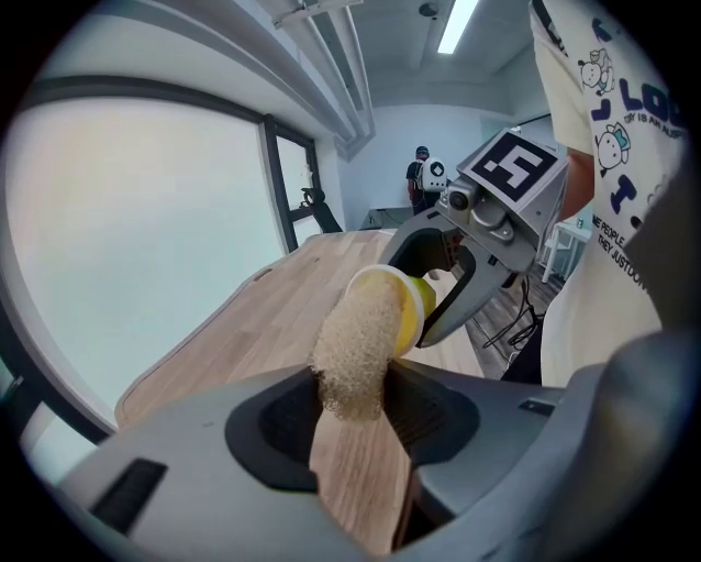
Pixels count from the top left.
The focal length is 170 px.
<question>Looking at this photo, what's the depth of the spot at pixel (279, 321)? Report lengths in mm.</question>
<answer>It's about 383 mm away.</answer>
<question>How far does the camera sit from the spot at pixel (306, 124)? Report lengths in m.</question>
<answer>That's 1.179 m.</answer>
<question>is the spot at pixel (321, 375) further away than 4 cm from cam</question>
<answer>Yep</answer>
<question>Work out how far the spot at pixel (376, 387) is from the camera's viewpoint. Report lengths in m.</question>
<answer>The camera is 0.076 m from the spot at pixel (376, 387).</answer>
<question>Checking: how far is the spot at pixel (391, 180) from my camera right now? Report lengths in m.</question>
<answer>2.405 m from the camera.</answer>
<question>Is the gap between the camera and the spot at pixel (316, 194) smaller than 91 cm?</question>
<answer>Nope</answer>
